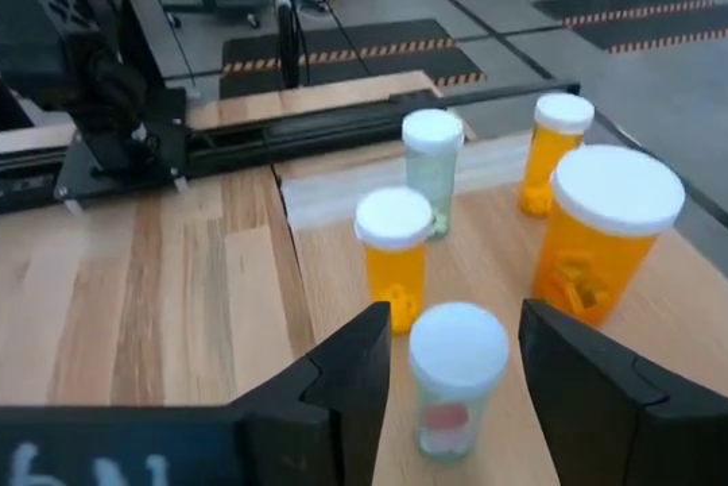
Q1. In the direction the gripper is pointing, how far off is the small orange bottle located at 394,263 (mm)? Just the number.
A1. 48

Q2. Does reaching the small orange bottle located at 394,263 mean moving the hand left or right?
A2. left

